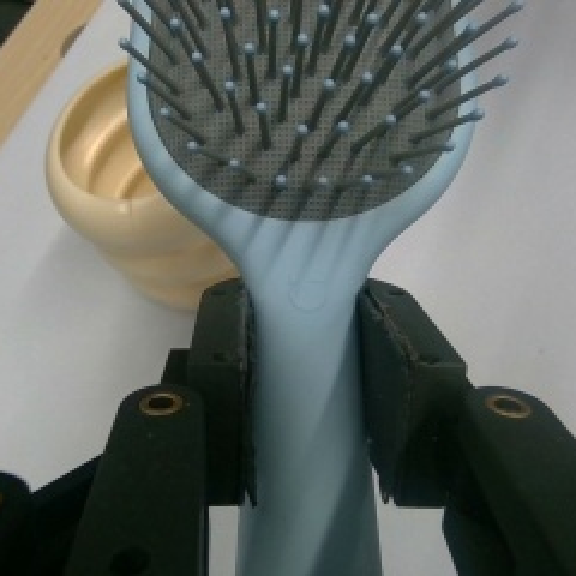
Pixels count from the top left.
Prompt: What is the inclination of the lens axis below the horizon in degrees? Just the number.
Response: 66

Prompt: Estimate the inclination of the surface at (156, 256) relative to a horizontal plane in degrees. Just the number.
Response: 88

